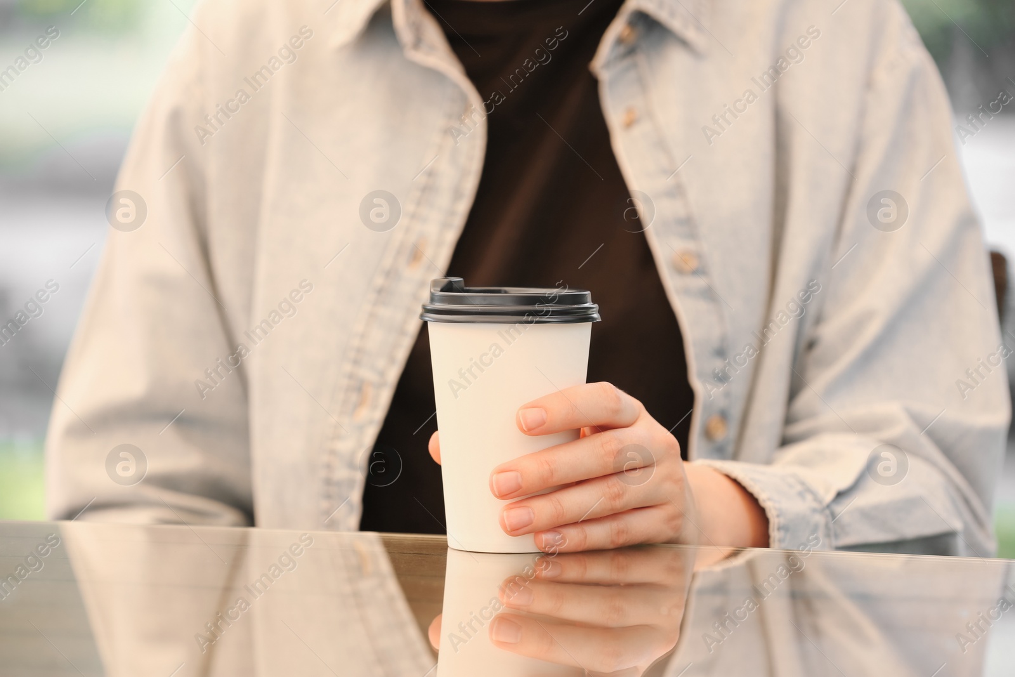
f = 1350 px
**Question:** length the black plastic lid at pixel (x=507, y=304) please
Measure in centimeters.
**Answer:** 8.1 centimetres

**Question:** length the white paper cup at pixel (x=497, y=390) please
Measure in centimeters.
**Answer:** 12.5 centimetres

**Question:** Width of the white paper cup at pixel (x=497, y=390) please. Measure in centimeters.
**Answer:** 7.2 centimetres

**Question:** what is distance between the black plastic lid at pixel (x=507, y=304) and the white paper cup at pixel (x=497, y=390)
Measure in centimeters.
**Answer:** 4.3 centimetres

